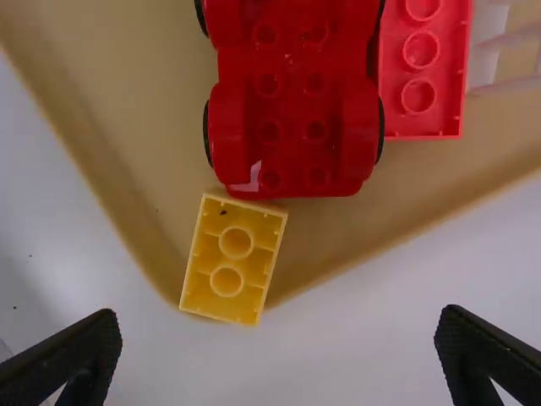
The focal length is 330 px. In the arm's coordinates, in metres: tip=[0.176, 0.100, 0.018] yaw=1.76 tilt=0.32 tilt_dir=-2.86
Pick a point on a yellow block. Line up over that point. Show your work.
Yellow block: at (228, 260)
Spot straight below the gripper: (282, 265)
Gap right in the image ≈ -0.021 m
Gap up in the image ≈ 0.008 m
Image right, in the arm's axes = (cos(yaw), sin(yaw)) = (cos(1.76), sin(1.76)) = (-0.188, 0.982)
Image up, in the arm's axes = (-sin(yaw), cos(yaw)) = (-0.982, -0.188)
Move = gap right × image right + gap up × image up = -0.021 × (-0.188, 0.982) + 0.008 × (-0.982, -0.188) = (-0.004, -0.022) m
New position = tip + move = (0.176, 0.100) + (-0.004, -0.022) = (0.172, 0.078) m
Length of the move = √((-0.004)² + (-0.022)²) = 0.022 m
Lined up to begin with (within 0.02 m)? 0.022 ≥ 0.02, so no
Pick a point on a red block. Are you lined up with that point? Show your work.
Red block: at (421, 76)
Spot straight below the gripper: (282, 265)
Gap right in the image ≈ 0.049 m
Gap up in the image ≈ 0.076 m
Image right, in the arm's axes = (cos(yaw), sin(yaw)) = (cos(1.76), sin(1.76)) = (-0.188, 0.982)
Image up, in the arm's axes = (-sin(yaw), cos(yaw)) = (-0.982, -0.188)
Move = gap right × image right + gap up × image up = 0.049 × (-0.188, 0.982) + 0.076 × (-0.982, -0.188) = (-0.084, 0.034) m
New position = tip + move = (0.176, 0.100) + (-0.084, 0.034) = (0.092, 0.134) m
Length of the move = √((-0.084)² + 0.034²) = 0.091 m
Lined up (within 0.02 m)? 0.091 ≥ 0.02, so no
